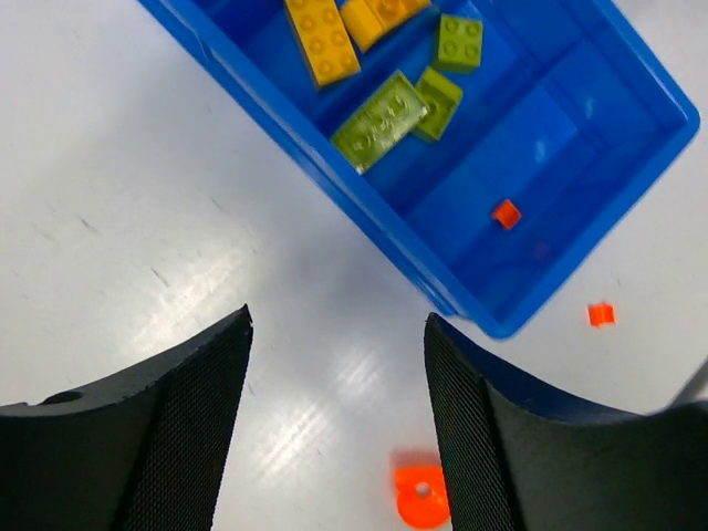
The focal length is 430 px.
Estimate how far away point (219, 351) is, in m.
0.12
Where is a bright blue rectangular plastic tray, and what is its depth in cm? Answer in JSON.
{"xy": [571, 121], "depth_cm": 34.4}
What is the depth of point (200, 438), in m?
0.10
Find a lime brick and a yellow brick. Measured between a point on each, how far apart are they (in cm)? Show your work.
Lime brick: at (389, 115), depth ≈ 28.8 cm
Yellow brick: at (325, 44), depth ≈ 29.3 cm
Offset in the image plane ≈ 6.6 cm
Depth offset = 29.3 - 28.8 = 0.5 cm
Straight-line distance = sqrt(offset in the image plane^2 + depth offset^2) = sqrt(6.6^2 + 0.5^2) = 6.6 cm
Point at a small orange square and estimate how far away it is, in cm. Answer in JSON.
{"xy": [507, 215], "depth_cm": 33.0}
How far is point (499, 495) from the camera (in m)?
0.07
